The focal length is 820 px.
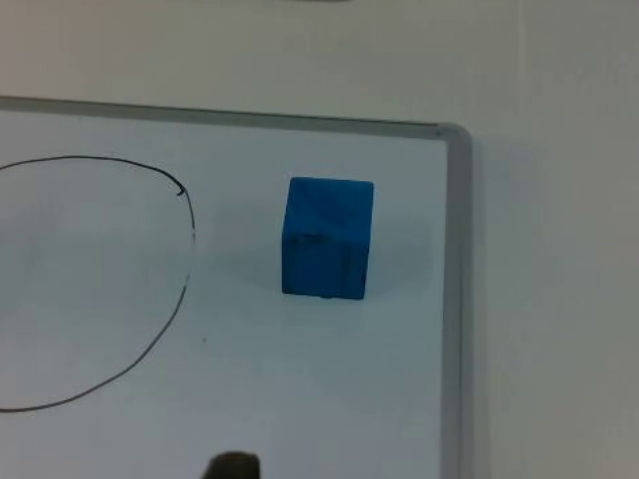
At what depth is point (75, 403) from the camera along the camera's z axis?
430 mm

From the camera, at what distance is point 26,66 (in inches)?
25.76

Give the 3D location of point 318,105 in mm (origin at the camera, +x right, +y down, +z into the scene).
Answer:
(-1, -100, 618)

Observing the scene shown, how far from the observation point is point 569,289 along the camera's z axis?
491 millimetres

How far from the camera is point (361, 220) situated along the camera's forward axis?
45.4 cm

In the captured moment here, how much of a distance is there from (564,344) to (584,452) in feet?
0.226

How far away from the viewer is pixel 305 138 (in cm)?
58.4

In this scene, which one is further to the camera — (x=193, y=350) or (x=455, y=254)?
(x=455, y=254)

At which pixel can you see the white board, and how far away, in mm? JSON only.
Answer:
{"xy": [453, 349], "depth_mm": 456}

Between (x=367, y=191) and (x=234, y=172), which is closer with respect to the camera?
(x=367, y=191)

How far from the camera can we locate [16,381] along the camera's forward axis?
1.443ft

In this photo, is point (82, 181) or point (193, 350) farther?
point (82, 181)

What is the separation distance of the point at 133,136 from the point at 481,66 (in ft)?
0.894

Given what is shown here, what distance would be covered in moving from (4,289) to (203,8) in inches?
13.11

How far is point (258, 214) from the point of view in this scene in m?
0.531

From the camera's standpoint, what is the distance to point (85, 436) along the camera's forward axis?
0.415m

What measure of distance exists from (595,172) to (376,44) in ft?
0.687

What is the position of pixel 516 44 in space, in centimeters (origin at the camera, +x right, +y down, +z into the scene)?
(15.6, -15.4, 67.2)
